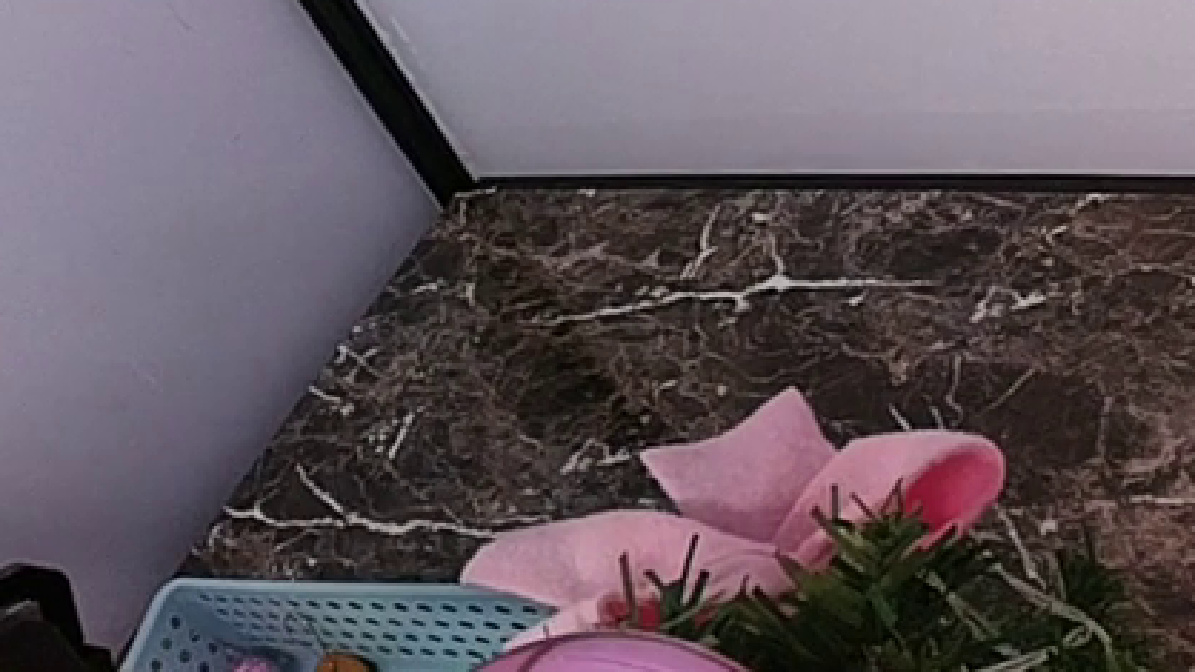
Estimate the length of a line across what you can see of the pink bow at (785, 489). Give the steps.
True size ≈ 9.9 cm
Edges: (487, 588), (957, 432)
Apparent size = sqrt((957 - 487)^2 + (588 - 432)^2) = 495 px
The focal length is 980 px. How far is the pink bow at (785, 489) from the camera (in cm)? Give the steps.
Distance from the camera = focal length * true size / apparent size = 980 * 9.9 / 495 = 19.6 cm
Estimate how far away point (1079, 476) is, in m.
0.413
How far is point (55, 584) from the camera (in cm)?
17.8
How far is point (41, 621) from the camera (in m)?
0.150
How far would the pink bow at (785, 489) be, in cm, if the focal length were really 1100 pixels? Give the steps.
Distance from the camera = focal length * true size / apparent size = 1100 * 9.9 / 495 = 22.0 cm
